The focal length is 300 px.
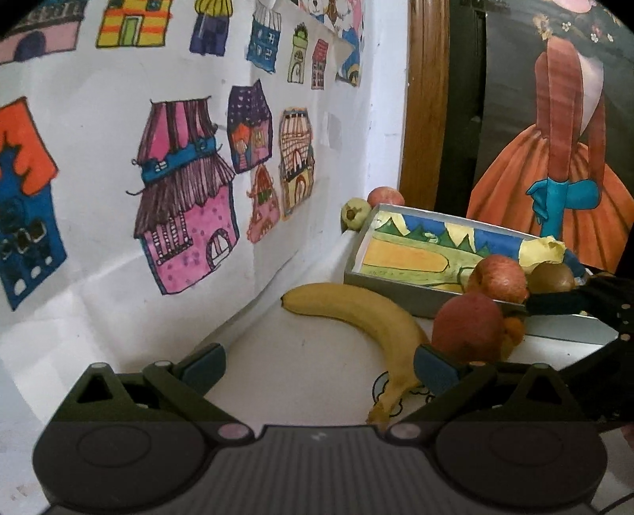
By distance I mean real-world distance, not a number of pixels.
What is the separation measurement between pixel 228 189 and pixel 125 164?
0.261 ft

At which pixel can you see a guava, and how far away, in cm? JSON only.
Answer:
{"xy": [352, 214], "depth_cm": 45.0}

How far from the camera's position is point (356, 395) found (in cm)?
19.8

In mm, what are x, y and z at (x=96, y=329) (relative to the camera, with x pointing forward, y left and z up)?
(110, 108, -26)

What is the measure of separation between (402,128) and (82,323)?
56.6cm

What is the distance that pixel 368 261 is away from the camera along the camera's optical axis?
1.222 feet

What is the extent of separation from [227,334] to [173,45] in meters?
0.209

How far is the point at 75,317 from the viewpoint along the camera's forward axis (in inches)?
3.92

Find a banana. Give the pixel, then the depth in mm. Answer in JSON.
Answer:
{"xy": [356, 313], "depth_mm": 254}

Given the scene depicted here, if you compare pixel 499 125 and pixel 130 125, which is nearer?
pixel 130 125

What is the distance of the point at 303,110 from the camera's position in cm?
25.8

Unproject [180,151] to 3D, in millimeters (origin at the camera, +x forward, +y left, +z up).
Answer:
(139, 77, 69)

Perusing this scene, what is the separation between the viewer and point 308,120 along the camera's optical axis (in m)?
0.274

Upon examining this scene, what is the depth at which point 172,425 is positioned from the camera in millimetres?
57

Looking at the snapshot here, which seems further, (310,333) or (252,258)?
(310,333)

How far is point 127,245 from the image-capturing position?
0.407ft

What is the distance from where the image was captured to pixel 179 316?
0.163 metres

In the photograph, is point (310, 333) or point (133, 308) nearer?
point (133, 308)

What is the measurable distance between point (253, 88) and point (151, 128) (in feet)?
0.302

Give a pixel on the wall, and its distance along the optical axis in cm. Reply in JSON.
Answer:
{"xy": [99, 197], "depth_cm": 10.3}
